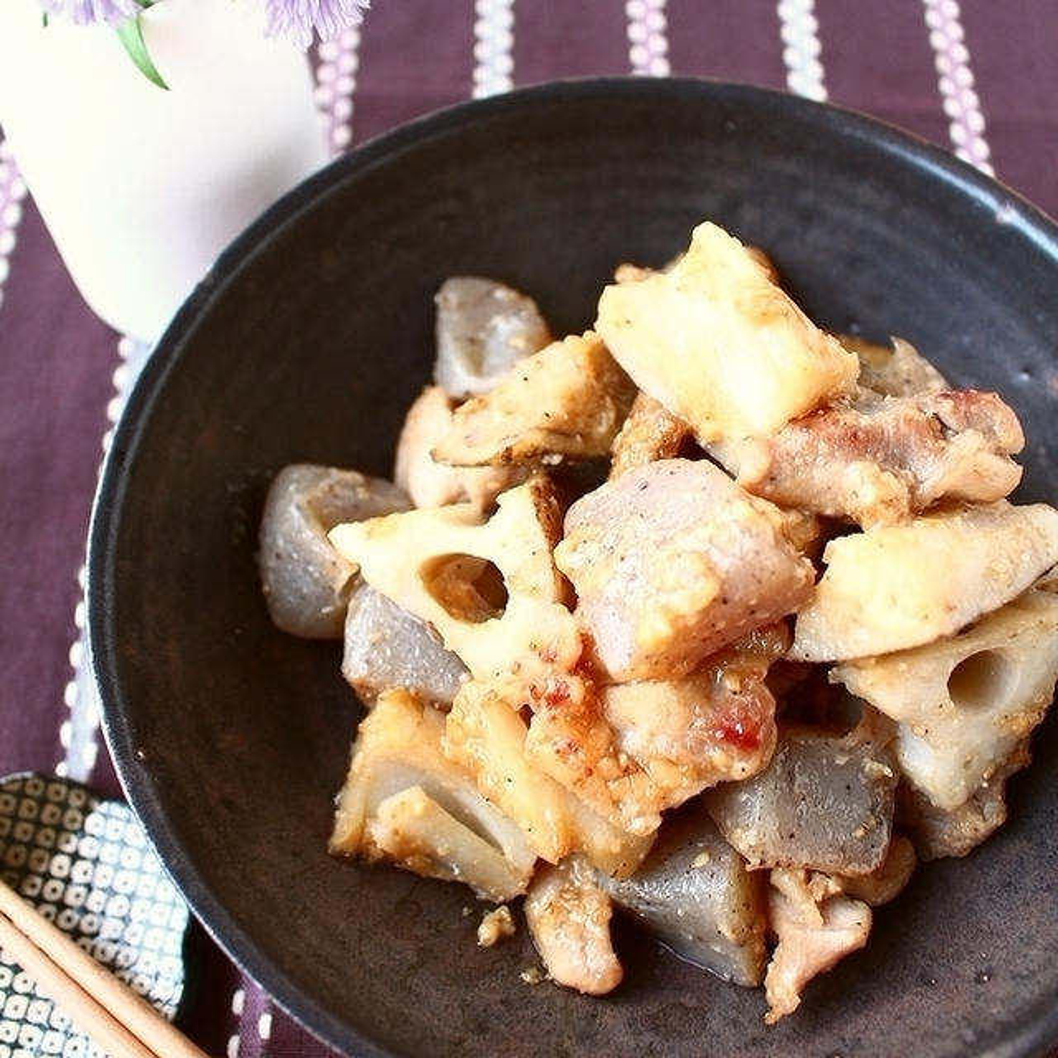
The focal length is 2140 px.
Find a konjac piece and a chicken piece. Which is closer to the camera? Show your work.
Konjac piece: at (308, 544), depth ≈ 37.6 cm
Chicken piece: at (883, 457), depth ≈ 33.5 cm
Comparison: 33.5 < 37.6
Answer: chicken piece
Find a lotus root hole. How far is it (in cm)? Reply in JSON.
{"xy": [467, 587], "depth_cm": 36.0}
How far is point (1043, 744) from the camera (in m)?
0.36
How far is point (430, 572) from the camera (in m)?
0.35
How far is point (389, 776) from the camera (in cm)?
35.5
